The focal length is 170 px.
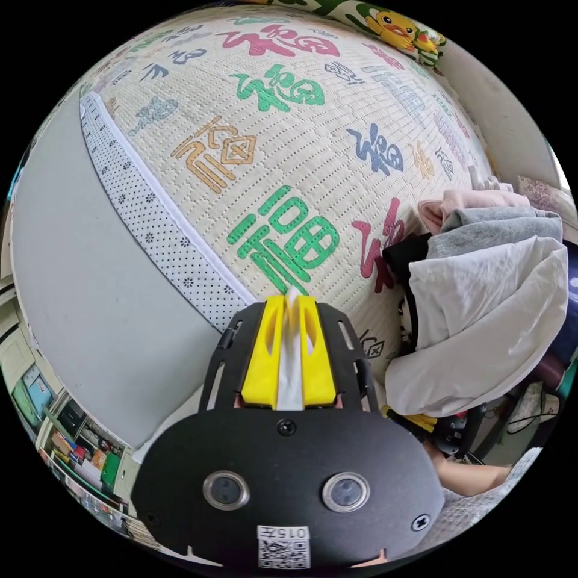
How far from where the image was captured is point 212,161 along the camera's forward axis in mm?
120

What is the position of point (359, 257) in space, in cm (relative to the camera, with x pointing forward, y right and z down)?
(18.2, 7.9, -4.2)

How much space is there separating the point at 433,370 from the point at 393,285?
125mm

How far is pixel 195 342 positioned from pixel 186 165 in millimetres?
181

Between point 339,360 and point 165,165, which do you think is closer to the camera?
point 339,360

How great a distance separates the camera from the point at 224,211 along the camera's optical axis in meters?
0.139

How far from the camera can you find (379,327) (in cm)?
22.1

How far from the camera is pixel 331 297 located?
18.8 centimetres

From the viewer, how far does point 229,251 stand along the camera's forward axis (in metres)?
0.151

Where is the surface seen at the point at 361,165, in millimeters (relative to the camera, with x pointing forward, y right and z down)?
(149, 81, -148)

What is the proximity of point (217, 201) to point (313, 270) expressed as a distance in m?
0.117

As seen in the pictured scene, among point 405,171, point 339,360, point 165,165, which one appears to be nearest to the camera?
point 339,360

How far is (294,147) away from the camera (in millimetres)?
132

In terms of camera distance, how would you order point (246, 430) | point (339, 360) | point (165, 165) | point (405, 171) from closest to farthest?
point (246, 430), point (339, 360), point (165, 165), point (405, 171)

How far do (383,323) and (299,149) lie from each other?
0.792ft

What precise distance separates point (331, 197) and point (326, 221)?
0.086 ft

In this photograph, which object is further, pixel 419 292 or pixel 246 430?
pixel 419 292

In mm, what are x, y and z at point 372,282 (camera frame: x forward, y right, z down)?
(195, 102, -16)

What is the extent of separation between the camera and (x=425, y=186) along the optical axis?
0.562ft

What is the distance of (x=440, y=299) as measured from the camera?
12.0 centimetres

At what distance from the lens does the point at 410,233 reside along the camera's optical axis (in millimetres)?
188

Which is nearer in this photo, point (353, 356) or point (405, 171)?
point (353, 356)

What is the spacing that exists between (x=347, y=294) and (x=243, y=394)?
0.163 m
